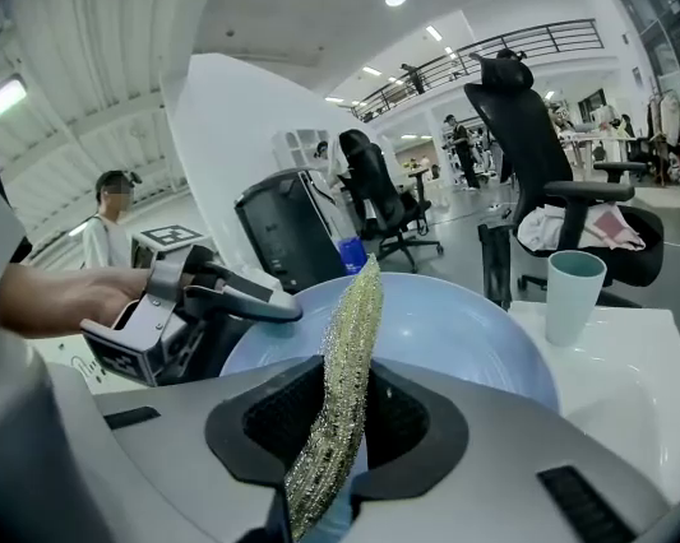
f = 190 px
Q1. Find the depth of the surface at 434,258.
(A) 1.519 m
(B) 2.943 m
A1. (A)

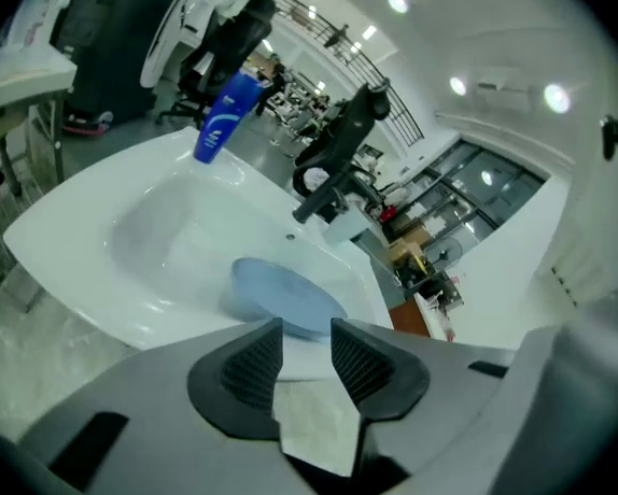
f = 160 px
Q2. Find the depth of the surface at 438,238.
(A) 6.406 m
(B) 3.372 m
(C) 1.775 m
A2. (B)

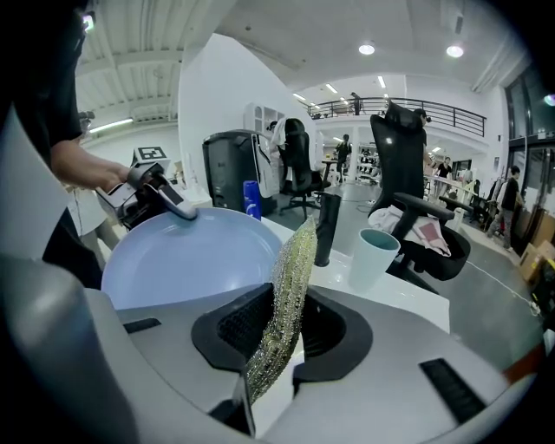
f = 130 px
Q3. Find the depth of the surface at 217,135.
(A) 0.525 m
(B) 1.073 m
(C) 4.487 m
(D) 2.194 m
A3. (B)

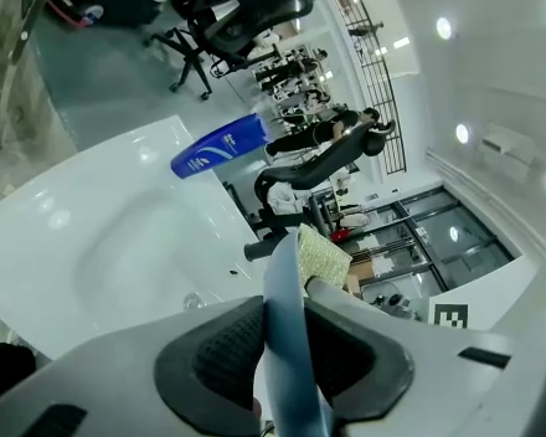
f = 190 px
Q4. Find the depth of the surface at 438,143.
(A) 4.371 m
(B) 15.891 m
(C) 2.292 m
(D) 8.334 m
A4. (A)

